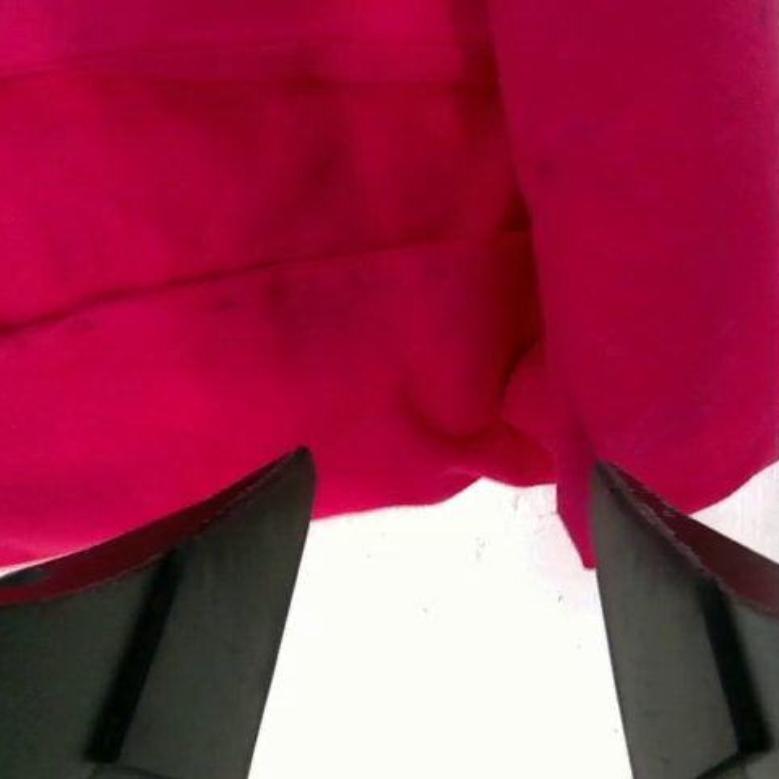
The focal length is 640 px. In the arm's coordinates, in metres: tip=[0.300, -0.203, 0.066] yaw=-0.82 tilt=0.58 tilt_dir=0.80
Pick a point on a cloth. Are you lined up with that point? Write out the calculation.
Cloth: at (440, 244)
Going straight down, the gripper lands at: (462, 413)
Gap right in the image: about -0.007 m
Gap up in the image: about 0.049 m
Image right, in the arm's axes = (cos(yaw), sin(yaw)) = (cos(-0.82), sin(-0.82)) = (0.682, -0.731)
Image up, in the arm's axes = (-sin(yaw), cos(yaw)) = (0.731, 0.682)
Move = gap right * image right + gap up * image up = -0.007 * (0.682, -0.731) + 0.049 * (0.731, 0.682) = (0.031, 0.039) m
Goal = tip + move = (0.300, -0.203) + (0.031, 0.039) = (0.331, -0.164) m
Distance to move = sqrt(0.031^2 + 0.039^2) = 0.050 m
Lined up (within 0.02 m)? 0.050 >= 0.02, so no
